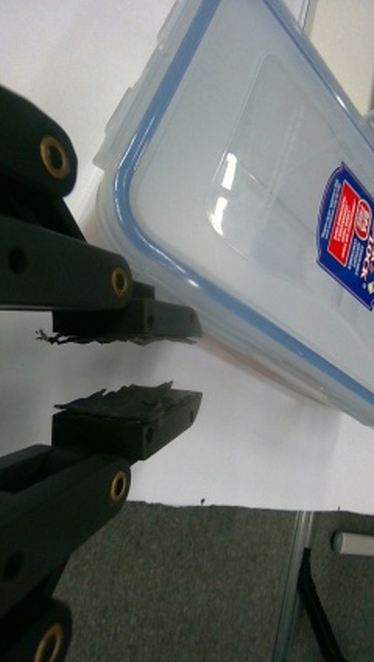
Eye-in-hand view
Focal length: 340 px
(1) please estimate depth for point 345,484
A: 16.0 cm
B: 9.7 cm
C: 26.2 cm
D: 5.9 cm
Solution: C
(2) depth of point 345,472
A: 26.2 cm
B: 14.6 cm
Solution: A
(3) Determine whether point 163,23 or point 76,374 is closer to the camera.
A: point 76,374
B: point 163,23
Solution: A
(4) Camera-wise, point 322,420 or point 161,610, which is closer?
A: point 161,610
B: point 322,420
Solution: B
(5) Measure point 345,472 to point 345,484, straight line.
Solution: 1.0 cm.
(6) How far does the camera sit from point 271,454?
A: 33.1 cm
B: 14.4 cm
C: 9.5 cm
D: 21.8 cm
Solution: D
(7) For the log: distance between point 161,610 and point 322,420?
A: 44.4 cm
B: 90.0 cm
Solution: B
